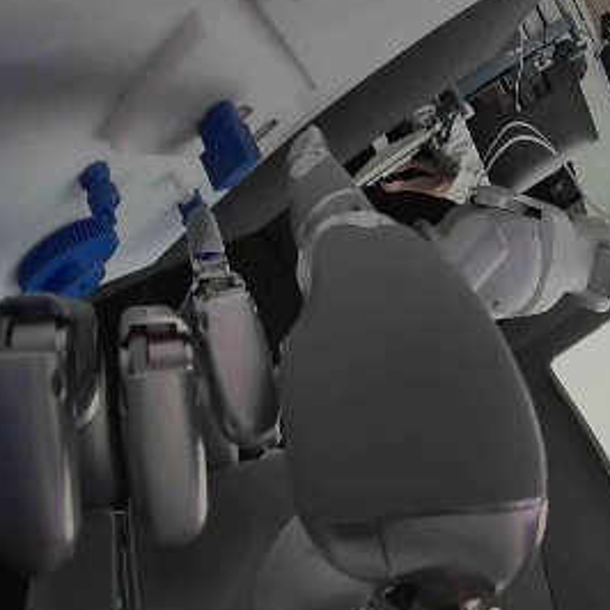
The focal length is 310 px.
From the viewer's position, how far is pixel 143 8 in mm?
57

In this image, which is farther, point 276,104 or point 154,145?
point 276,104

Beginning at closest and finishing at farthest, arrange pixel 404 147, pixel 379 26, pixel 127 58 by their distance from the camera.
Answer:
1. pixel 127 58
2. pixel 379 26
3. pixel 404 147

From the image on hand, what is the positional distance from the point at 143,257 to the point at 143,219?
9.2 cm

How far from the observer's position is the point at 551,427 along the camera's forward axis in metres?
1.621

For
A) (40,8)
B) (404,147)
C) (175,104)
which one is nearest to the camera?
(40,8)

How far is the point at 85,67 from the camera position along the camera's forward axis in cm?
6.0

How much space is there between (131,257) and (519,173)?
4.565 ft

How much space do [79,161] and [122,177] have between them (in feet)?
0.110

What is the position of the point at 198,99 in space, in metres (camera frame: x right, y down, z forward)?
(-0.040, -0.062, 0.103)

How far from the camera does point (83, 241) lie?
0.126 metres

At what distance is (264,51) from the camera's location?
0.110 meters

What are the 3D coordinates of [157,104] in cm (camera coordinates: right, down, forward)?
(-5.0, -5.5, 8.9)

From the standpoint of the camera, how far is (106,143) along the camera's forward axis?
9.6 centimetres

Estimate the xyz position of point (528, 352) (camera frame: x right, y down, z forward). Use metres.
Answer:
(1.966, 0.358, 2.328)

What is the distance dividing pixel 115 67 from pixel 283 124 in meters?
0.132

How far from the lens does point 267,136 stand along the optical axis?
182mm

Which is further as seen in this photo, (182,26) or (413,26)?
(413,26)

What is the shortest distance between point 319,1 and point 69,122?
92mm

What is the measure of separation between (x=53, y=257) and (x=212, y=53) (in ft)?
0.353

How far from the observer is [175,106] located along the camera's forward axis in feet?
0.317

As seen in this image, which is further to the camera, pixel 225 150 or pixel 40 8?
pixel 225 150

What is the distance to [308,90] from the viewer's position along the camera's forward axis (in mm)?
164
